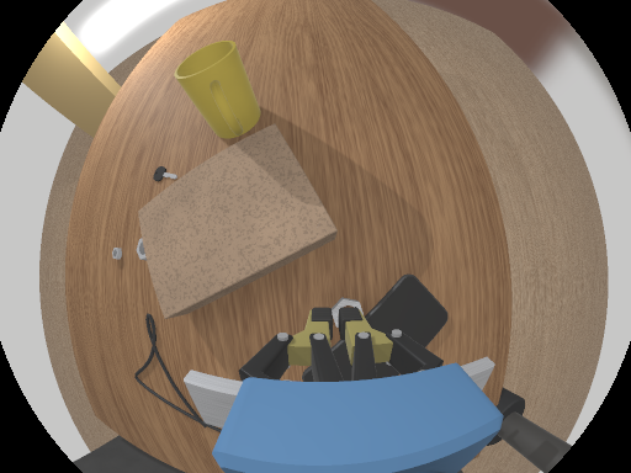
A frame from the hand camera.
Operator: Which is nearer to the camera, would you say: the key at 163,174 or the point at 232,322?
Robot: The point at 232,322
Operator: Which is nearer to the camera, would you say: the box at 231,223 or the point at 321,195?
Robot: The box at 231,223
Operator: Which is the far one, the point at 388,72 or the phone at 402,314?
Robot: The point at 388,72
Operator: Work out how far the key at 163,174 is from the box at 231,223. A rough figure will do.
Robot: 16 centimeters
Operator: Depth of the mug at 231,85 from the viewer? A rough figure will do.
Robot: 15 centimeters
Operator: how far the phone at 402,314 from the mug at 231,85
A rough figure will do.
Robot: 27 centimeters
